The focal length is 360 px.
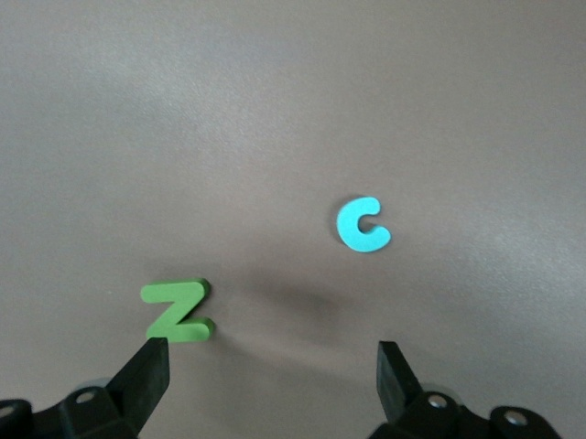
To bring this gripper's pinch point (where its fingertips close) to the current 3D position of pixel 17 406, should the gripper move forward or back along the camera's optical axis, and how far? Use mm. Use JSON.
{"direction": "back", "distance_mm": 66}

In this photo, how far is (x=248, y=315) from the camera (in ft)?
0.580

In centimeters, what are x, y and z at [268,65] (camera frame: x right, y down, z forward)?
(-1.3, -7.4, 16.5)

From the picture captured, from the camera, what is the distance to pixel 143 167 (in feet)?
0.566

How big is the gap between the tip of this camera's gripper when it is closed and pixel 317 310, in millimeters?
30

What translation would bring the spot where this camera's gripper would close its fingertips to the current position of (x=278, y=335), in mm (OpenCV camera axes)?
(2, -6, 13)

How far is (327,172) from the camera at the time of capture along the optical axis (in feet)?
0.553

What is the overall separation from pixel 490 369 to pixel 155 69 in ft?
0.716

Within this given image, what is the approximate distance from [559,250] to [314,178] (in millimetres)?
121

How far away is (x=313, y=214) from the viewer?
171 mm

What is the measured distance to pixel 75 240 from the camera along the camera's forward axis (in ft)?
0.582

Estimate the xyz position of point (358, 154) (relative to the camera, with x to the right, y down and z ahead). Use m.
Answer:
(0.029, -0.033, 0.167)

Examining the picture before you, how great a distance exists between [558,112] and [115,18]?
21.1 cm

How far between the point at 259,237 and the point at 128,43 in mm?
112

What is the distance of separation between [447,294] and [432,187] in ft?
0.172

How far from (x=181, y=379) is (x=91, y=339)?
2.01 inches

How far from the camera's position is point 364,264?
172 mm

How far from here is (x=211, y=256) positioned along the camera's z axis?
6.89 inches

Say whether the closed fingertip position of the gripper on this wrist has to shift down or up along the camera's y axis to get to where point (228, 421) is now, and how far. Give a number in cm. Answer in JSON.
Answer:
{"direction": "down", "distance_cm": 4.0}

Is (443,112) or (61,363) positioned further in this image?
(61,363)

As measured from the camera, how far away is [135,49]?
168 millimetres

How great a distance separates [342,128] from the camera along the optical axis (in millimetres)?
166

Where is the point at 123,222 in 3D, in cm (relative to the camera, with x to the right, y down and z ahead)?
(-8.6, 0.0, 17.6)
